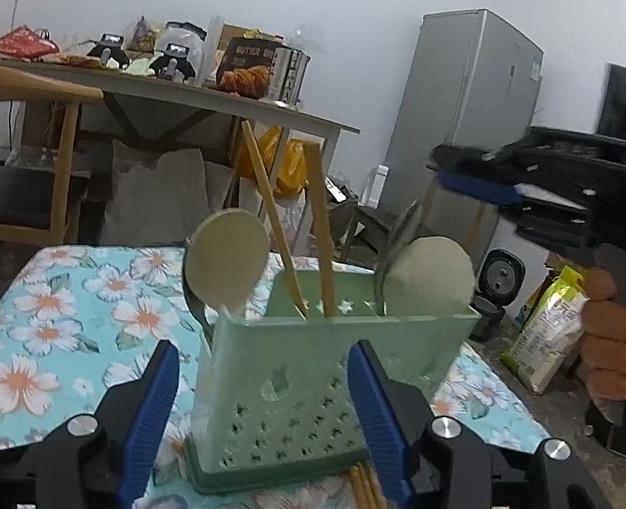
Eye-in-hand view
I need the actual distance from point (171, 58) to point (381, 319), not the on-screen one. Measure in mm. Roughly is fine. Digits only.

1322

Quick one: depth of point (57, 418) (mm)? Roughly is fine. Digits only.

213

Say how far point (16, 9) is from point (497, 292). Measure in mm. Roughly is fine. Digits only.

3077

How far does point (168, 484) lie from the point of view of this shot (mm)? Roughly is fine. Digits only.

211

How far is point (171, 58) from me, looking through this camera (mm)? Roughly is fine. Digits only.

1195

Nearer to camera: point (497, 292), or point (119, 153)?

point (119, 153)

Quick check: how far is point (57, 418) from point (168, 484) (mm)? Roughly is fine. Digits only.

91

